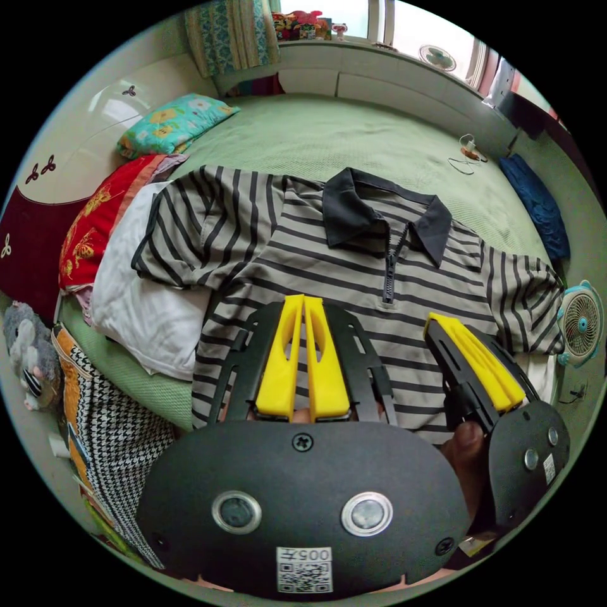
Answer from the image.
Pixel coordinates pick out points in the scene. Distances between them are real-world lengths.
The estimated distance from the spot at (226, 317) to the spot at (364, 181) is 45.9 centimetres.
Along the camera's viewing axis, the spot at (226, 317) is 31.3 centimetres out.
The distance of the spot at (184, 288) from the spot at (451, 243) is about 65.5 centimetres.
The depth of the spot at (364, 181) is 37.3 centimetres.
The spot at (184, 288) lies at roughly 30.5 centimetres from the camera.
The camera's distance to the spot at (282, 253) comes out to 34.9 centimetres.
